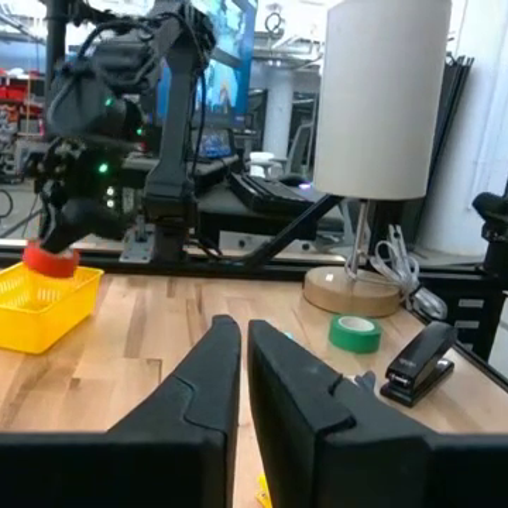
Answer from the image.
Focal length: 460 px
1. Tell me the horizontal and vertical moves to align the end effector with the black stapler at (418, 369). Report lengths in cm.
19.2 cm right / 18.8 cm down
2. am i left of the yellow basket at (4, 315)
nope
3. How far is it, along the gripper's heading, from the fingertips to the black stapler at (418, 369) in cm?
27.0 cm
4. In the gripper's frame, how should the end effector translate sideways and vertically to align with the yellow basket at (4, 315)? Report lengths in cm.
21.2 cm left / 15.8 cm down
